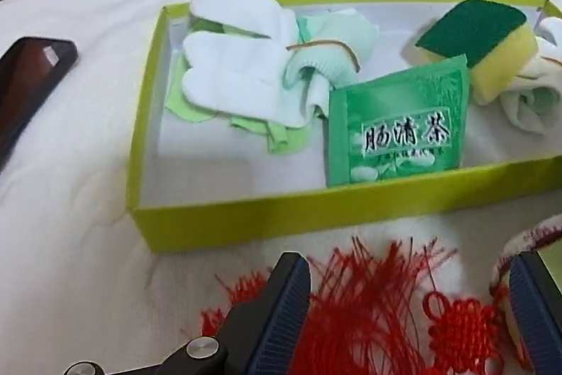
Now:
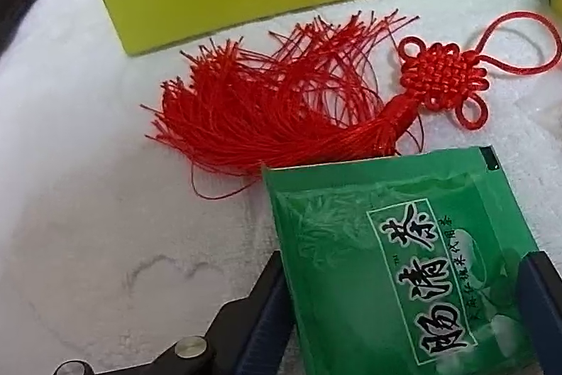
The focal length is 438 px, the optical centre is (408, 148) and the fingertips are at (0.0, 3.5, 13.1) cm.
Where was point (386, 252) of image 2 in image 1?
out of view
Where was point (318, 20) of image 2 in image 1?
[358, 246]
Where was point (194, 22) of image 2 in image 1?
[228, 236]
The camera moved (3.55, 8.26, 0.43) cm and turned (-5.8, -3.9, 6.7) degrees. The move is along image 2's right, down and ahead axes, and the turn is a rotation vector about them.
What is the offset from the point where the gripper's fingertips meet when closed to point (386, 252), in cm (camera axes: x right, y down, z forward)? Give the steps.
In image 1: out of view, so can't triangulate
Depth by eye ≈ 10.7 cm
Right of the camera = (x - centre x) × depth / focal length = (386 - 408) × 10.7 / 438 = -0.5 cm
Down from the camera = (y - centre y) × depth / focal length = (252 - 148) × 10.7 / 438 = 2.5 cm
From the fingertips = (right, down, depth) - fingertips = (-0.5, 2.5, 10.7) - (0.0, 3.5, 13.1) = (-0.5, -1.0, -2.4) cm
Would the fingertips close on that exact spot? maybe
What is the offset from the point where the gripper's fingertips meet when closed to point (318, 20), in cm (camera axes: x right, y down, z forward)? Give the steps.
In image 1: (358, 246)
Lens distortion: small
With the camera's turn undone = (358, 246) rotated by (5.8, 3.9, -6.7) degrees = (398, 203)
Shift in y = 203 - 20 = 183 px
Pixels from centre = 203 - 148 = 55 px
Depth = (focal length × move down - pixels from centre × move ahead) / shift = (438 × 8.26 - 55 × 0.43) / 183 = (3617.88 - 23.65) / 183 = 3594.23 / 183 = 19.6 cm
Right of the camera ≈ -4.2 cm
Down from the camera ≈ -6.0 cm
From the fingertips = (right, down, depth) - fingertips = (-4.2, -6.0, 19.6) - (0.0, 3.5, 13.1) = (-4.2, -9.5, 6.5) cm
Would the fingertips close on that exact spot? no
